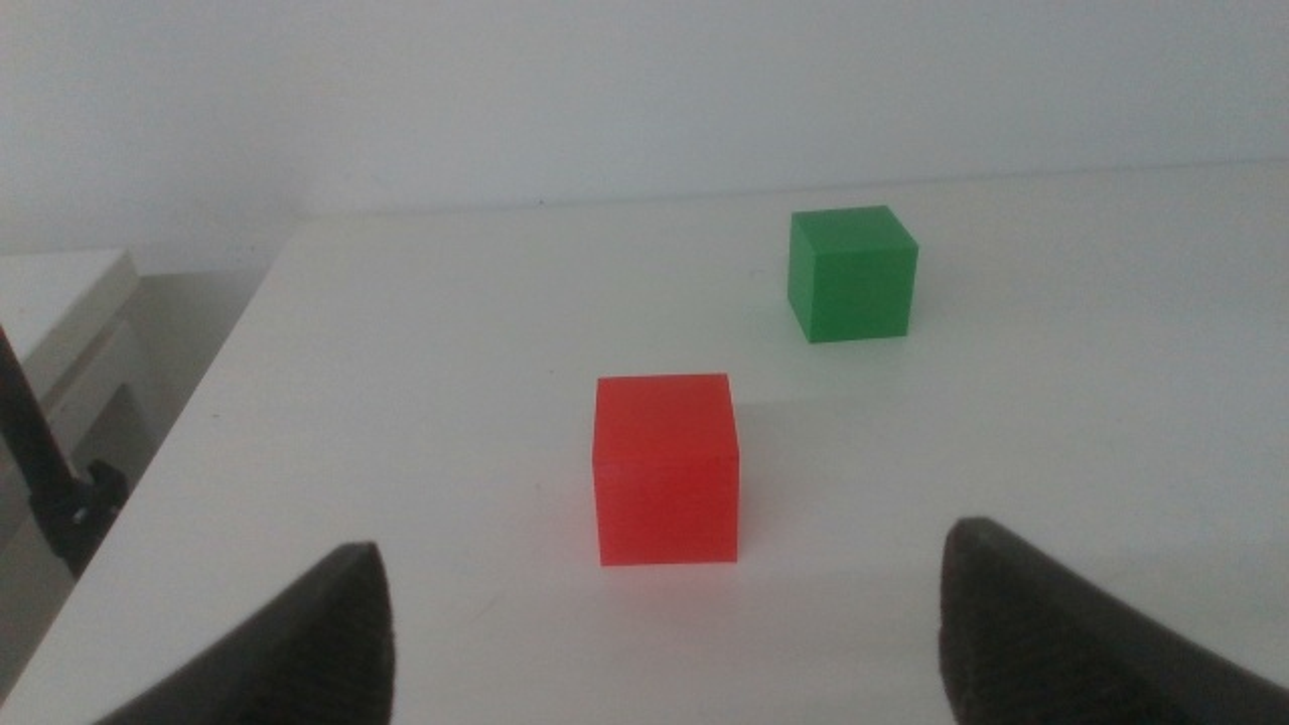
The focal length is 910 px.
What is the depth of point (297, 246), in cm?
59.4
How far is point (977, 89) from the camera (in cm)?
60.6
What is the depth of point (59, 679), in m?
0.297
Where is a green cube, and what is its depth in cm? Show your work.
Location: (852, 252)
Edges: (848, 210), (857, 339)
Span in the image = sqrt((857 - 848)^2 + (339 - 210)^2) = 129 px
True span: about 6.4 cm
Distance from the camera = focal length * true span / span in the image = 910 * 6.4 / 129 = 45.1 cm
